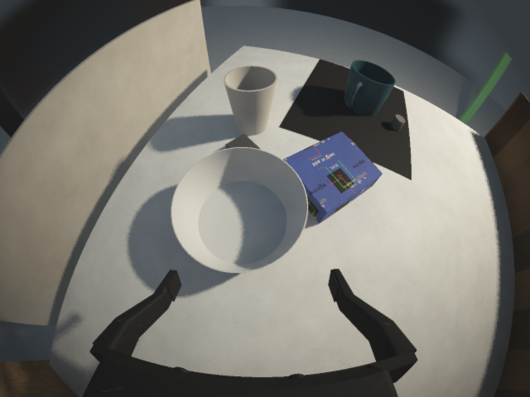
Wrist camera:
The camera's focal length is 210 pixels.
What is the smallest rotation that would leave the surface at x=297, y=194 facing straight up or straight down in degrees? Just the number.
76
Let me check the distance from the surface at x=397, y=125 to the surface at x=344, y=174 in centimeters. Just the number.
22.7
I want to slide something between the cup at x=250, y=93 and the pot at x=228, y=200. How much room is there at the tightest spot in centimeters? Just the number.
7.3
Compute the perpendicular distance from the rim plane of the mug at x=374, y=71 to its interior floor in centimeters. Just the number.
8.8
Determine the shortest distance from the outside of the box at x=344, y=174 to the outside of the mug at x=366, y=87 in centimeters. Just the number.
8.8
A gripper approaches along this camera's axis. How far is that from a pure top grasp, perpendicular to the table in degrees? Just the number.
27
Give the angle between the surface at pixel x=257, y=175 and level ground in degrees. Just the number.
68
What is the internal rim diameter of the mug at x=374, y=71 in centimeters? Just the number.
9.2
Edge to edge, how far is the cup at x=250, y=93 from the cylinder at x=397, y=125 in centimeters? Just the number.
26.3
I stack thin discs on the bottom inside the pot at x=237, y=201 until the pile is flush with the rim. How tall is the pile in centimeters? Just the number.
5.4
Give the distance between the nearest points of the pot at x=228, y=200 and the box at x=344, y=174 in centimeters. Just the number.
1.4
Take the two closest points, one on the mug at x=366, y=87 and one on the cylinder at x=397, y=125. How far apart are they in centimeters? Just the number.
3.5
